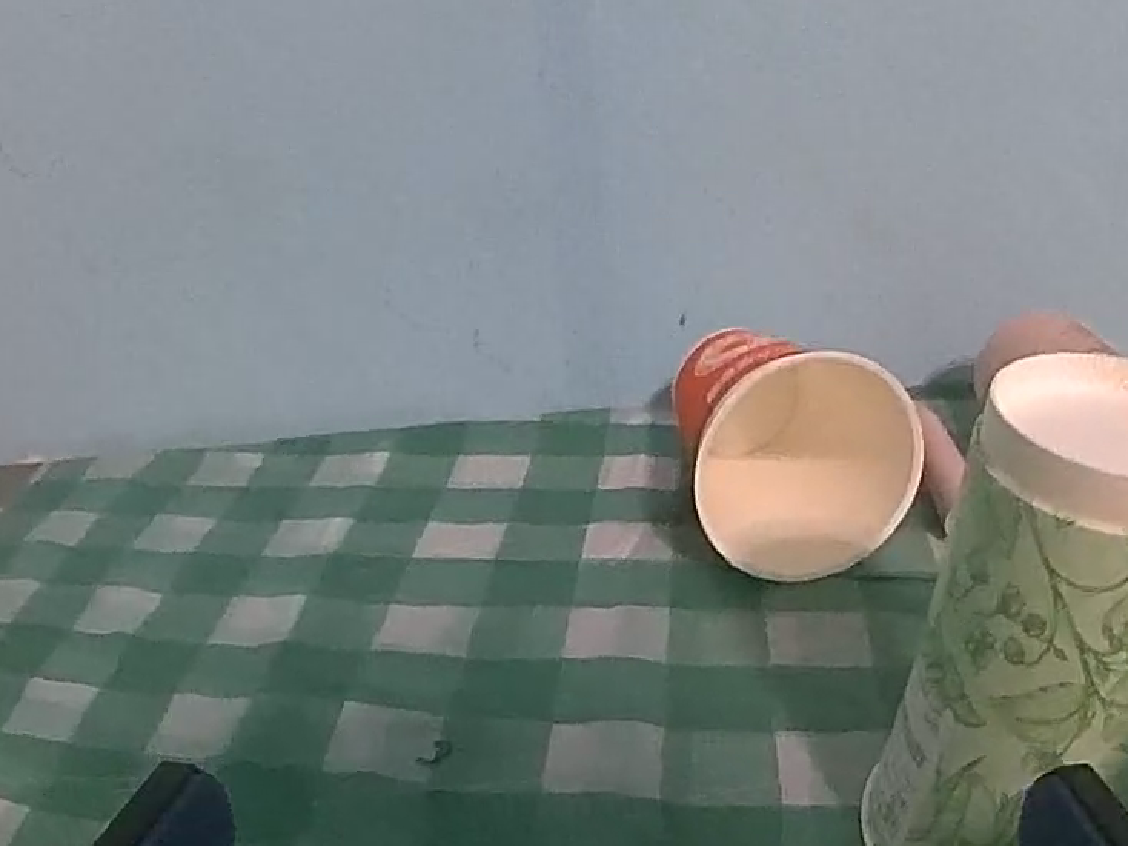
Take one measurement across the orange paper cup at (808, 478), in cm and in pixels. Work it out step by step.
True span ≈ 8.6 cm
Edges: (808, 351), (808, 582)
Apparent span = 582 − 351 = 231 px
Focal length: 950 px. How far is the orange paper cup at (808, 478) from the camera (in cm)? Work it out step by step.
Depth = focal length × true span ÷ apparent span = 950 × 8.6 ÷ 231 = 35.4 cm
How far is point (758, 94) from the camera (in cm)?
40.4
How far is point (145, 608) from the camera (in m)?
0.350
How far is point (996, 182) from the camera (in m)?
0.427
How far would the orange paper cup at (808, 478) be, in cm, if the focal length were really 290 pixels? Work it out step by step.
Depth = focal length × true span ÷ apparent span = 290 × 8.6 ÷ 231 = 10.8 cm
